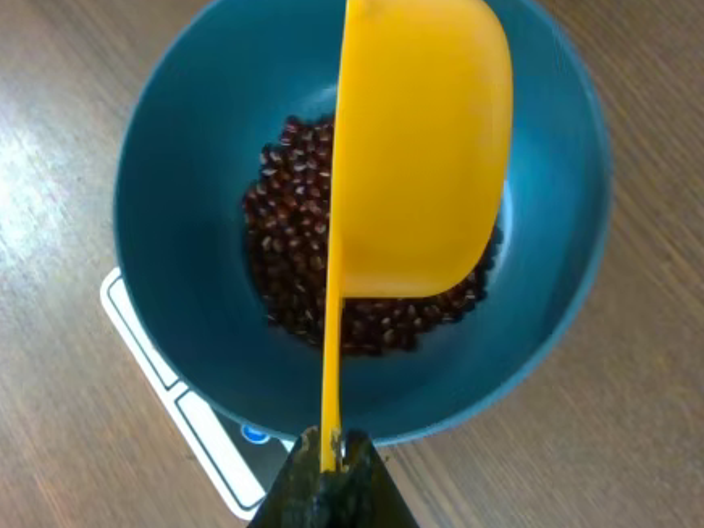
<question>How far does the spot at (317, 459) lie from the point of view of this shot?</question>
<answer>7.8 centimetres.</answer>
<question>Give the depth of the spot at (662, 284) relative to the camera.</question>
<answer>24.5 centimetres.</answer>
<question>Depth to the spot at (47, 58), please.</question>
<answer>33.4 centimetres.</answer>
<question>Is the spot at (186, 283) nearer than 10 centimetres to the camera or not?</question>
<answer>No.</answer>
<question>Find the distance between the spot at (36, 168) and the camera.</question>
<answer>32.8 centimetres.</answer>
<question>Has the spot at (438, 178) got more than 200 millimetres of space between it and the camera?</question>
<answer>No.</answer>
